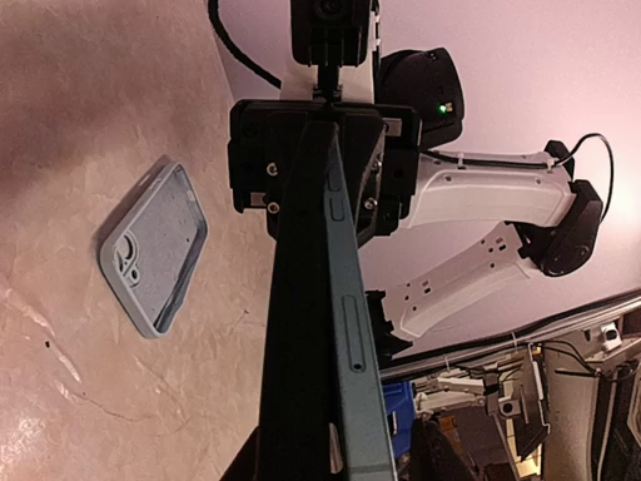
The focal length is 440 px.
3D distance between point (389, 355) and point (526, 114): 43.6 centimetres
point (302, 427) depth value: 6.9 centimetres
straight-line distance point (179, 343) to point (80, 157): 15.2 centimetres
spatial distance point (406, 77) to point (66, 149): 22.8 centimetres
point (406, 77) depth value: 28.9 centimetres
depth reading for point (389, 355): 55.8 centimetres
